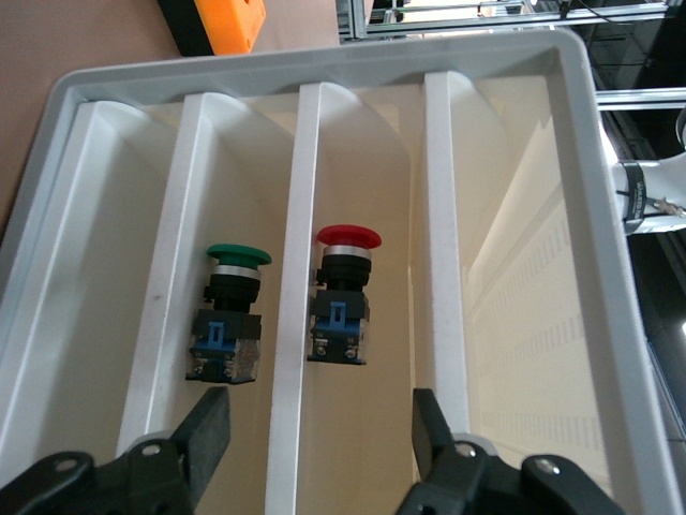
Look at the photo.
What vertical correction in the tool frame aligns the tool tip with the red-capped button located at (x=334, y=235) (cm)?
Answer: up 7.1 centimetres
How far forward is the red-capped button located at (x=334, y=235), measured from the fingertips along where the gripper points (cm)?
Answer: 8.1 centimetres
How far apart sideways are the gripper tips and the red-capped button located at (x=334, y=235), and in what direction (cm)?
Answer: right 0.4 centimetres
